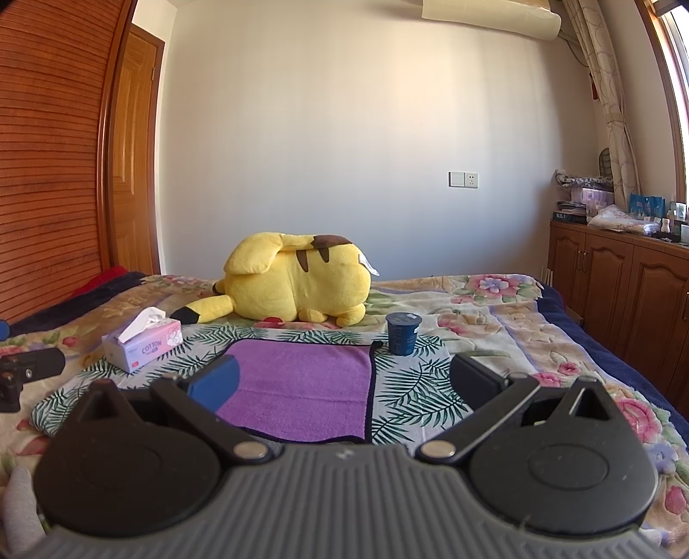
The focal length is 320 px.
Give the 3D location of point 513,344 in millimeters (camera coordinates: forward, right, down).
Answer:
(628, 369, 139)

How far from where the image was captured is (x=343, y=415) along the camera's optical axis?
1.311 feet

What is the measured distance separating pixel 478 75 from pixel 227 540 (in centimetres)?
206.6

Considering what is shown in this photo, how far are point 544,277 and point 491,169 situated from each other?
722mm

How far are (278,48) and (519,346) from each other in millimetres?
1982

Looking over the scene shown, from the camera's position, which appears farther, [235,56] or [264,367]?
[235,56]

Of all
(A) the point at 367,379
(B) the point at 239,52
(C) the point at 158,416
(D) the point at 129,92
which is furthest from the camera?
(B) the point at 239,52

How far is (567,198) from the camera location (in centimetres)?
149.9

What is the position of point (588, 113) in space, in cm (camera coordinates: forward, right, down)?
(139.9, 158.1, -109.8)

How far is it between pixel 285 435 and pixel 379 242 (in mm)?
1503

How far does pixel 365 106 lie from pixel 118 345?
1666 mm

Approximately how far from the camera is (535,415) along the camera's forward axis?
73mm

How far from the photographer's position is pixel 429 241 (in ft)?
5.72

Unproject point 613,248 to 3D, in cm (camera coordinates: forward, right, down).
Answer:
(102.8, 117.6, -14.7)

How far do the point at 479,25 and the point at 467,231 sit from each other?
1324 mm

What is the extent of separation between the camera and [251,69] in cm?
158.0

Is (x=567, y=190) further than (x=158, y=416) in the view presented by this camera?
Yes

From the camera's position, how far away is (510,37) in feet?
4.45

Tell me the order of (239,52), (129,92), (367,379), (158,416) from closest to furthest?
1. (158,416)
2. (367,379)
3. (129,92)
4. (239,52)

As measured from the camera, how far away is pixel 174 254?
192.1cm

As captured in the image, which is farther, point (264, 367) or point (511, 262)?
point (511, 262)

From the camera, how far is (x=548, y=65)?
1.37 meters

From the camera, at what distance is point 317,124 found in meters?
1.65
